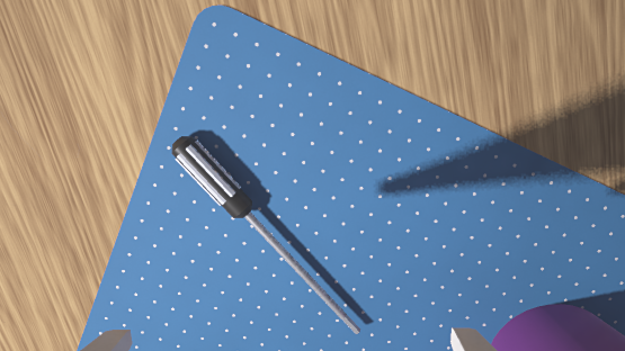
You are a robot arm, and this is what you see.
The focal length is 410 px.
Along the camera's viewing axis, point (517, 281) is eighteen centimetres out.
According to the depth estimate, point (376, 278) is eighteen centimetres from the camera.
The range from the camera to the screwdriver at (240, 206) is seventeen centimetres.
